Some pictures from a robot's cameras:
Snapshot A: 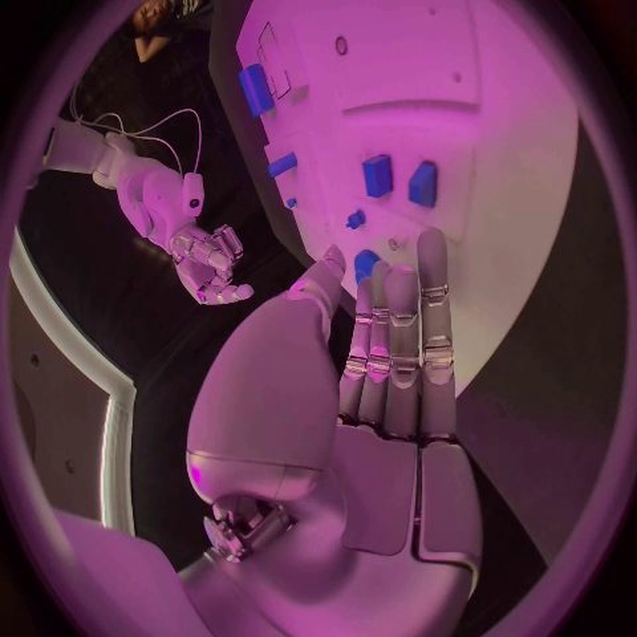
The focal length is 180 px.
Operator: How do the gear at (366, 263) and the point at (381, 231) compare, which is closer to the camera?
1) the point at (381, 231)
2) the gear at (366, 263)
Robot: 1) the point at (381, 231)
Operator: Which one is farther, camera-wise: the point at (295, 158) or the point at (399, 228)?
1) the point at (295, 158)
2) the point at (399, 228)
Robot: 1) the point at (295, 158)
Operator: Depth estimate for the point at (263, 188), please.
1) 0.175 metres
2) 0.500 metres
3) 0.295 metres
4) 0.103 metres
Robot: 2) 0.500 metres
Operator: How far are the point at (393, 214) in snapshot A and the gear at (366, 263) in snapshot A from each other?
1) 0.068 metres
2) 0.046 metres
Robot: 1) 0.068 metres
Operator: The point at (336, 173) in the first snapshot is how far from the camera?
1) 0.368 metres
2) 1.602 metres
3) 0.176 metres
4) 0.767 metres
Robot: 3) 0.176 metres
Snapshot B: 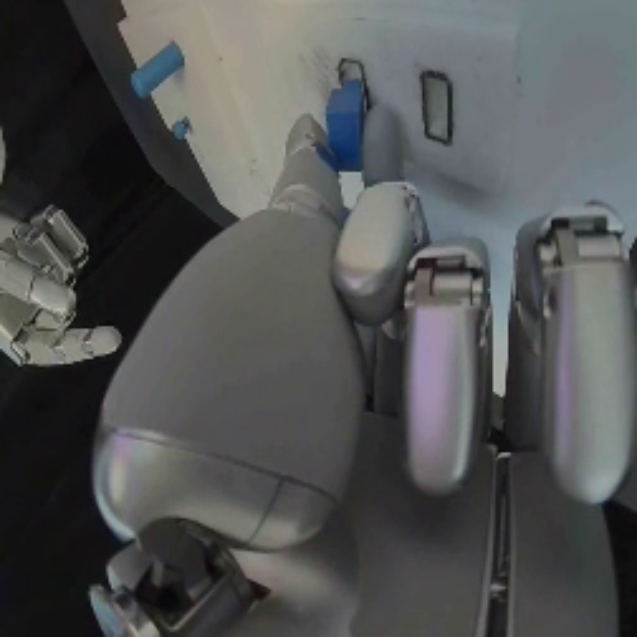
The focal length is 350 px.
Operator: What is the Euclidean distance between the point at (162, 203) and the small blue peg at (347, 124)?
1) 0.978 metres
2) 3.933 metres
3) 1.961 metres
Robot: 1) 0.978 metres
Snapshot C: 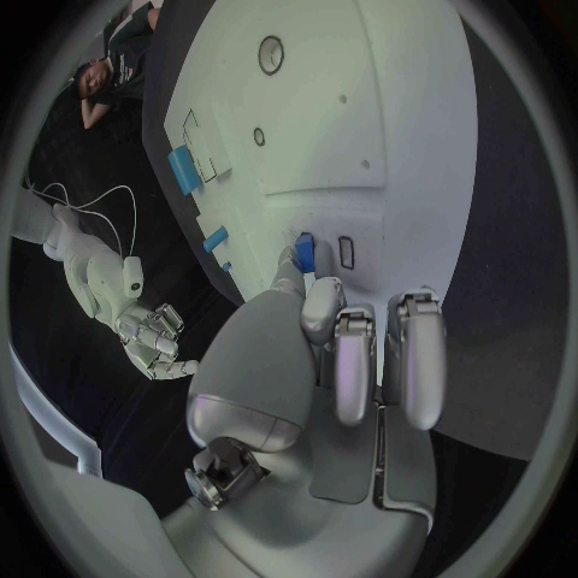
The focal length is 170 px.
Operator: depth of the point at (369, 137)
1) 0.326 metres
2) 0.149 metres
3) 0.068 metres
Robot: 3) 0.068 metres
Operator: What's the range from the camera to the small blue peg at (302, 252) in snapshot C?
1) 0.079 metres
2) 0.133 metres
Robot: 2) 0.133 metres
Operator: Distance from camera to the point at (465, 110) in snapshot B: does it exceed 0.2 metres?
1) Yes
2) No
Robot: 2) No
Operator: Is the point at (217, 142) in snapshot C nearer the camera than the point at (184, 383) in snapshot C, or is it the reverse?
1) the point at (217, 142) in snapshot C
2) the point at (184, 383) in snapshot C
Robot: 1) the point at (217, 142) in snapshot C
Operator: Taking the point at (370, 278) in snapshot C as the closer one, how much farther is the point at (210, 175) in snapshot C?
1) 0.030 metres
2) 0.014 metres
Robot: 1) 0.030 metres
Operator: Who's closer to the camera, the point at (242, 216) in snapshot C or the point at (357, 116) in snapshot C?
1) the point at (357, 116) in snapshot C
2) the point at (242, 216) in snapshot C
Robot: 1) the point at (357, 116) in snapshot C
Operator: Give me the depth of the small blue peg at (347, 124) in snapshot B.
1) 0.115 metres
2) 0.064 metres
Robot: 1) 0.115 metres
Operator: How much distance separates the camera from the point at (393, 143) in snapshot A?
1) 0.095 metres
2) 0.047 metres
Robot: 1) 0.095 metres
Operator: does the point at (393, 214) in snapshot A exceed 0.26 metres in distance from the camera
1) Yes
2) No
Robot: 2) No
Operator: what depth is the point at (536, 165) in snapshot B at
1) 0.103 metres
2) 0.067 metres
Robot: 1) 0.103 metres
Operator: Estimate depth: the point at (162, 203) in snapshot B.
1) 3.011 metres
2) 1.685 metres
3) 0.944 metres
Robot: 3) 0.944 metres
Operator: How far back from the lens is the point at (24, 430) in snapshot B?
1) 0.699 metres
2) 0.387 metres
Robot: 1) 0.699 metres
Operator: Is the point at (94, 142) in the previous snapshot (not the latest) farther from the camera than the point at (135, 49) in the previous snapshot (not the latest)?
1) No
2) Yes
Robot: 2) Yes
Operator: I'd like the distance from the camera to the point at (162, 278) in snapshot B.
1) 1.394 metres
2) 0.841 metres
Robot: 2) 0.841 metres
